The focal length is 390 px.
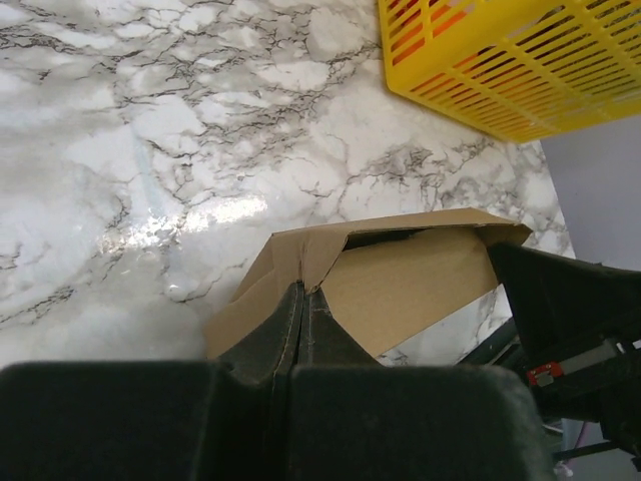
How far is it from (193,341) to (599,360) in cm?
21.7

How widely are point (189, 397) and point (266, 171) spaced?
26.2cm

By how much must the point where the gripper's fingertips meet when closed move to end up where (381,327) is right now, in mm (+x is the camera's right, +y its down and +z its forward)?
(34, 20, 38)

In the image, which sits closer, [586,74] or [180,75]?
[180,75]

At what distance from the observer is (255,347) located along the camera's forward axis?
3.42 inches

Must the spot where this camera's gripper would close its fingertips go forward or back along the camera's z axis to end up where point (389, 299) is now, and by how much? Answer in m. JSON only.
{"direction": "forward", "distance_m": 0.048}

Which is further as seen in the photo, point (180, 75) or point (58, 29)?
point (180, 75)

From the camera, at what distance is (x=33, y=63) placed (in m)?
0.206

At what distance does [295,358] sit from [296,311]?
32mm

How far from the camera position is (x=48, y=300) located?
0.632ft

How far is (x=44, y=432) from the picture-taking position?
0.030 m

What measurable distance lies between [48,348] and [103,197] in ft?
0.269

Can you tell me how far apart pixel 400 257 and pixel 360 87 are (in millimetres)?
215

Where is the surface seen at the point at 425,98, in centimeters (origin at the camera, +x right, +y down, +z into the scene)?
(10.1, -14.6, 38.8)

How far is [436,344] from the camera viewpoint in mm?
368

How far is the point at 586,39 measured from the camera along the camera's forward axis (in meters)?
0.294

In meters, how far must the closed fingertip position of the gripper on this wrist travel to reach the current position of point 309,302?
0.026

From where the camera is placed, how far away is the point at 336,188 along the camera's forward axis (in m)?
0.324

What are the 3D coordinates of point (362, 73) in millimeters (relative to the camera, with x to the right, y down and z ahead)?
(37, -163, 370)

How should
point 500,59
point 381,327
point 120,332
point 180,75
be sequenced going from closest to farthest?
point 381,327 → point 120,332 → point 180,75 → point 500,59

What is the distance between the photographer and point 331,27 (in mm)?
355

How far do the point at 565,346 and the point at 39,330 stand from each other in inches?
10.57

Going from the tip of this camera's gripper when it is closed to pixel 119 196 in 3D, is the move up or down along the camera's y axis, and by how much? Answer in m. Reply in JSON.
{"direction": "up", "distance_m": 0.046}

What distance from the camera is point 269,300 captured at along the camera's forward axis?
17.5 centimetres

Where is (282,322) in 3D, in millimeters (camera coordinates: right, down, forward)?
(-11, 20, 104)

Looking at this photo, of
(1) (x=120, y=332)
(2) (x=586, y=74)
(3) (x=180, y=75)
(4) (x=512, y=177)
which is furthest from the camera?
(4) (x=512, y=177)

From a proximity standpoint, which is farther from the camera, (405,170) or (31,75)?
(405,170)
